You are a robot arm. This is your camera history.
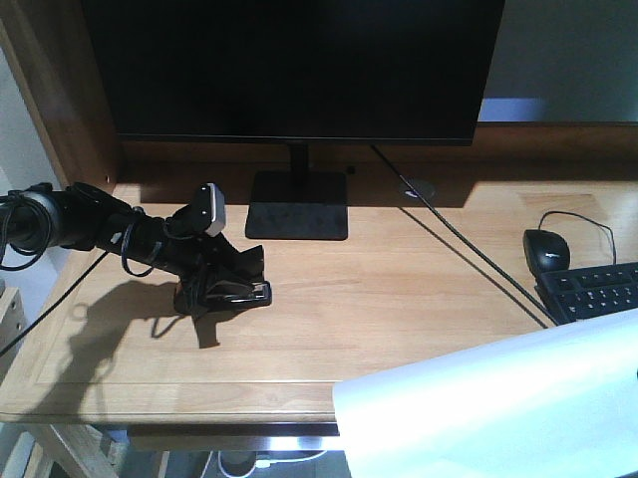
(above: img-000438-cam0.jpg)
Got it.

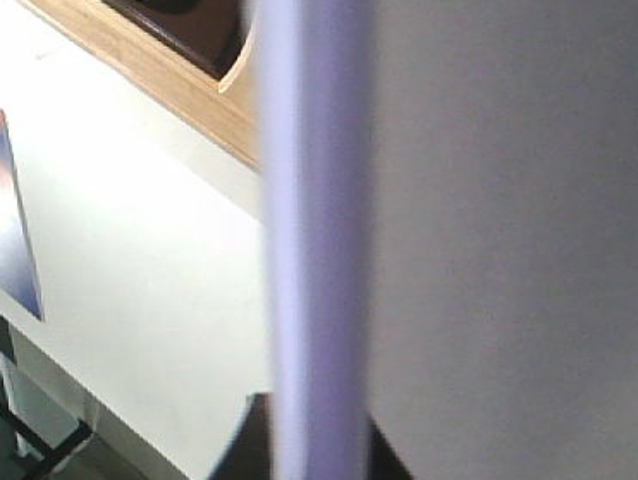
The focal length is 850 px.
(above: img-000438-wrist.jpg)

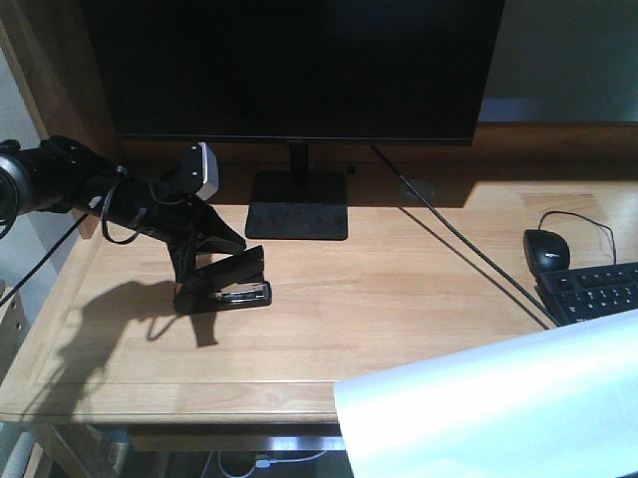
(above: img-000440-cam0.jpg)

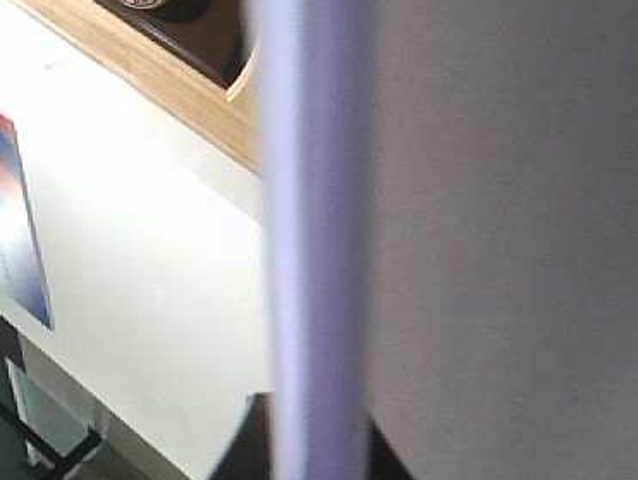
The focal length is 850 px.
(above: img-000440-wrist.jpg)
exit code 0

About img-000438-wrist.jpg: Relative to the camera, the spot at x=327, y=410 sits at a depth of 0.11 m.
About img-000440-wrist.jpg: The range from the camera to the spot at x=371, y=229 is 0.53 m.
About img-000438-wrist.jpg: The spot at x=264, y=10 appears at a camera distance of 0.07 m.
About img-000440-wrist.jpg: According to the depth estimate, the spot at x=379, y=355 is 0.59 m from the camera.
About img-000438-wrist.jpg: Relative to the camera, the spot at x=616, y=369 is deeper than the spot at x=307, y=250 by 0.47 m.
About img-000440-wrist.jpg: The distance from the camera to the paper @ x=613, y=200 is 0.45 m.
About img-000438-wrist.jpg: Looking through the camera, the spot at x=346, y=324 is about 0.06 m away.
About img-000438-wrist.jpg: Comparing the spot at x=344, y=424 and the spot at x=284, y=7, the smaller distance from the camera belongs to the spot at x=284, y=7.
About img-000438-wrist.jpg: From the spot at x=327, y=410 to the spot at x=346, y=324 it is 0.05 m.
